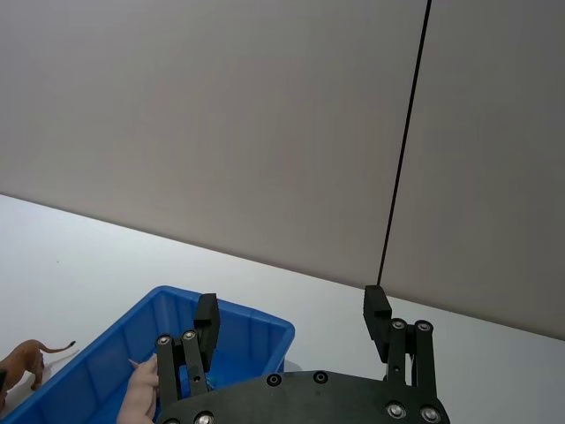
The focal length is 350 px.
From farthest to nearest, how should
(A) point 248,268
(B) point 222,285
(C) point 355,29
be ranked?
1. (A) point 248,268
2. (B) point 222,285
3. (C) point 355,29

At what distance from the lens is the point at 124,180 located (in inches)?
25.30

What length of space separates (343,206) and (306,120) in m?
0.13

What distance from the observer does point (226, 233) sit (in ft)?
1.97

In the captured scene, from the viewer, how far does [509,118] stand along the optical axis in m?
0.38

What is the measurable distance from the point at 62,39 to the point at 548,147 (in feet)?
2.35

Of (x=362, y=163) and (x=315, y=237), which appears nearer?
(x=362, y=163)

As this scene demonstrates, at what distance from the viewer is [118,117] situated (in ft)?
1.94

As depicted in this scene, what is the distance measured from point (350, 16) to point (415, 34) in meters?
0.08

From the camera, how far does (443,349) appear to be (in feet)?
1.41

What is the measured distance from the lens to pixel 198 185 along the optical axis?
0.58m

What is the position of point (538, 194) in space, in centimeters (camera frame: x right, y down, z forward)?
(29.6, -2.0, 39.6)

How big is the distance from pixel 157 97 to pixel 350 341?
1.506 ft

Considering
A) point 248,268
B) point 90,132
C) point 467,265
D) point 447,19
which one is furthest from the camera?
point 90,132

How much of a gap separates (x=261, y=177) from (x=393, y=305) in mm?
269

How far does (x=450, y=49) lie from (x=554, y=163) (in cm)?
17.0

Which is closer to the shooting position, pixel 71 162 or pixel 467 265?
pixel 467 265

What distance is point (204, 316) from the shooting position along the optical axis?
0.16 meters

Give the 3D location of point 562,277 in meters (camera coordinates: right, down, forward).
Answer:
(0.344, 0.080, 0.419)

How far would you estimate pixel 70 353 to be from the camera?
41.5 centimetres

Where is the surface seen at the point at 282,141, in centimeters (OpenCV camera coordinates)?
(0.2, -10.1, 49.7)

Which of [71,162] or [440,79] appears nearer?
[440,79]

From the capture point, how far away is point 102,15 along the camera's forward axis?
526 millimetres
